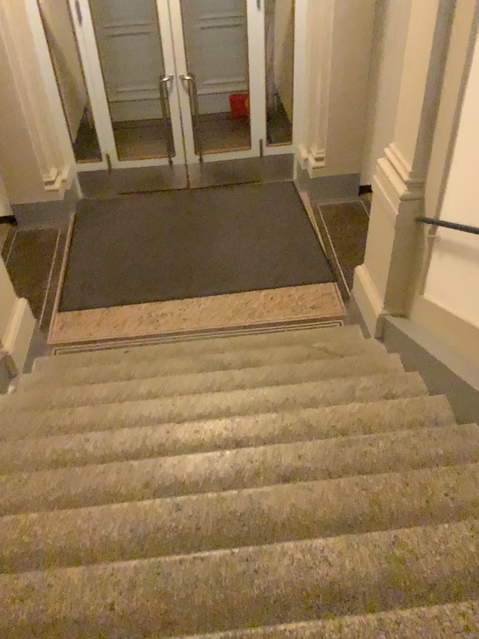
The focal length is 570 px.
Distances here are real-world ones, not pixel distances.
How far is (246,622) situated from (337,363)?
2209mm

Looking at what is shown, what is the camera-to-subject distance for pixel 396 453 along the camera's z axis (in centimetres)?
260

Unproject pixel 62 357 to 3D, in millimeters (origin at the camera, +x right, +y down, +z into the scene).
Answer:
(-1323, 286, 4261)

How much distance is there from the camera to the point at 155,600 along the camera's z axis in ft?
6.10

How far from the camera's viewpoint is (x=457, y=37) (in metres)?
2.78

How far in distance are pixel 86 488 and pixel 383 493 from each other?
50.5 inches

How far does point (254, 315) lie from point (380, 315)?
1.13 meters

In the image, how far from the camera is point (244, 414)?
318 centimetres

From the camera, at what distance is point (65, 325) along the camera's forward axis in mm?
4822

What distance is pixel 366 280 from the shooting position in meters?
4.33

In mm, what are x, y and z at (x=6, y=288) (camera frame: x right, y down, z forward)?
(-1594, -213, 3894)

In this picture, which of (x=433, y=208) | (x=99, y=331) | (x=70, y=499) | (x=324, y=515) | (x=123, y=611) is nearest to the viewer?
(x=123, y=611)

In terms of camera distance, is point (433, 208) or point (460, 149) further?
point (433, 208)

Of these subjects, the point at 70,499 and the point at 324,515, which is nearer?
the point at 324,515

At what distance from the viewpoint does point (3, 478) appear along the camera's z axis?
2681mm

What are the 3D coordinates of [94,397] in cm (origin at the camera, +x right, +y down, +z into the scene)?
(-89, 48, 352)

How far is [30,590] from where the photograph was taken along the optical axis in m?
1.95

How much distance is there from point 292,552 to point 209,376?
1866 mm

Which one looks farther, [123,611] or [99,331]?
[99,331]

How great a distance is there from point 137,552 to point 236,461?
27.2 inches

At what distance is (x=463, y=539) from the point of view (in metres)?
2.02

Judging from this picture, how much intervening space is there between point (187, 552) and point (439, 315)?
2065 millimetres

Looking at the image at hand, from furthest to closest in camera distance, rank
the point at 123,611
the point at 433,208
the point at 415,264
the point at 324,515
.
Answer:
the point at 415,264
the point at 433,208
the point at 324,515
the point at 123,611
